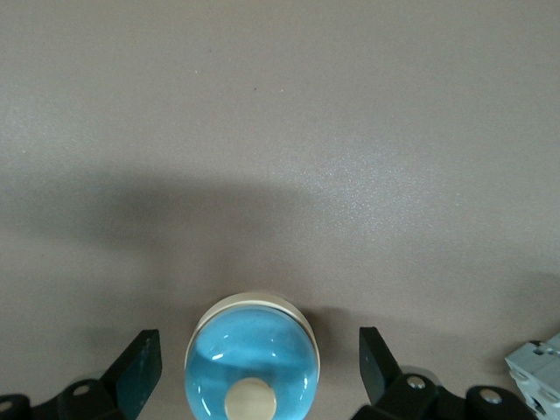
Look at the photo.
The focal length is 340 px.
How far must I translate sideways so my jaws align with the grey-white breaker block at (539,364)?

right 13 centimetres

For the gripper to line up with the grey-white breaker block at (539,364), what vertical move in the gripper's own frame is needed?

down 1 centimetre

